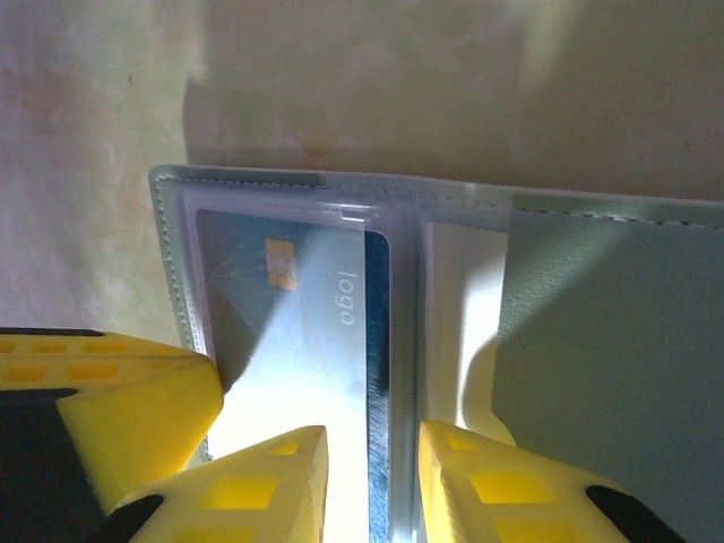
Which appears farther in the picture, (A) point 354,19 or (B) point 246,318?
(B) point 246,318

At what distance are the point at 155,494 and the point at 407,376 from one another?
0.050 metres

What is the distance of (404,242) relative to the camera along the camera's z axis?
0.084 m

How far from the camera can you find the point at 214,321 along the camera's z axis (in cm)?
11.7

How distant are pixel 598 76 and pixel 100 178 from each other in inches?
6.17

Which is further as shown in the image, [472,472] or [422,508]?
[422,508]

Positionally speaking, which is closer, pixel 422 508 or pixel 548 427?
pixel 548 427

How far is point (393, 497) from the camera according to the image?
0.330 ft

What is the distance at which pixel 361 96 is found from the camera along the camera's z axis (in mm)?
90

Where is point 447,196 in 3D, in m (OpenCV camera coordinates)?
(0.015, -0.014, 0.082)

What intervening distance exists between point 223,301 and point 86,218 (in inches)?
3.75

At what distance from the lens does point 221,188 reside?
0.343 ft

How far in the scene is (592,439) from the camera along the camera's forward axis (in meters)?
0.075

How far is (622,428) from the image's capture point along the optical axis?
0.234 feet

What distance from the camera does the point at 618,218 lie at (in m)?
0.065

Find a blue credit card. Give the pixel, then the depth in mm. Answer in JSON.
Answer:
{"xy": [307, 328], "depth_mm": 97}

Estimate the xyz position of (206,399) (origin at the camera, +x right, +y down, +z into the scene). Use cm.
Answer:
(-4.1, 3.3, 11.4)
